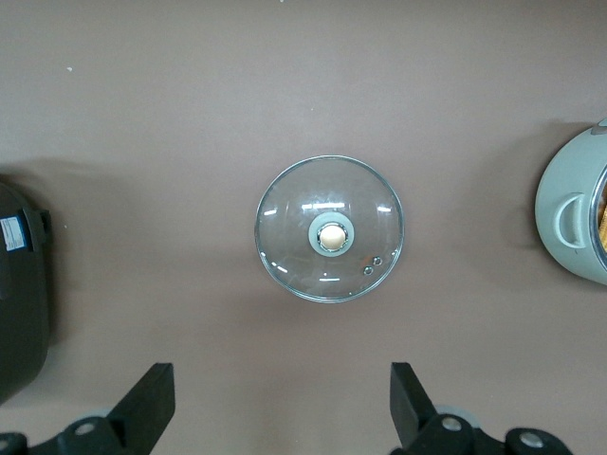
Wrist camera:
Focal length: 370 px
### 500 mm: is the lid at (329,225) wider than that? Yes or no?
No.

